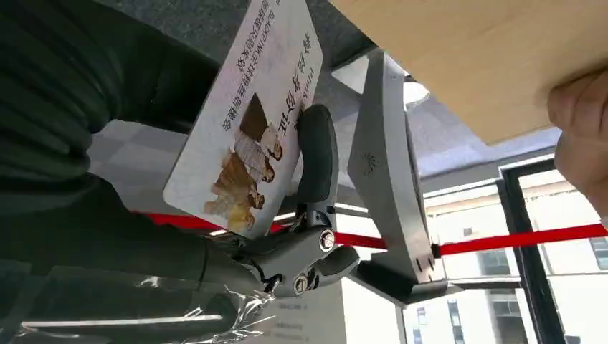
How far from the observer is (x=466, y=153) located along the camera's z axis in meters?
2.60

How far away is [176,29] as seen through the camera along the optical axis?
3.986 feet

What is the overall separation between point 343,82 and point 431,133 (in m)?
1.00

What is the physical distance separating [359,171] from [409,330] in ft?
9.31

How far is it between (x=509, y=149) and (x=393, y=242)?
2080mm

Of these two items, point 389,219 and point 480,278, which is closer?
point 389,219

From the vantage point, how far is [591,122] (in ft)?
1.08

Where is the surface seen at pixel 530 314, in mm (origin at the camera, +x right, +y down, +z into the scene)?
(1888, 1179, 2566)

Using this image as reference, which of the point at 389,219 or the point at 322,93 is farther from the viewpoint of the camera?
the point at 322,93

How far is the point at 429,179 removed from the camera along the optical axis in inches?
123.45

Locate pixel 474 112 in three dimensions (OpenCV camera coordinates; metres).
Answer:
(0.221, -0.080, 0.402)

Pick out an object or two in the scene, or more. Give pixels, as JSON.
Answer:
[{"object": "card", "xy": [247, 122]}]

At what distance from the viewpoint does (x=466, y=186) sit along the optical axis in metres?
2.99

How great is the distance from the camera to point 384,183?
1180 millimetres

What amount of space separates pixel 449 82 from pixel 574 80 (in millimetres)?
148

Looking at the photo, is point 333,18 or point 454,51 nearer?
point 454,51

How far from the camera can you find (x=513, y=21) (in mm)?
257

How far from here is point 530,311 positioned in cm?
255.6
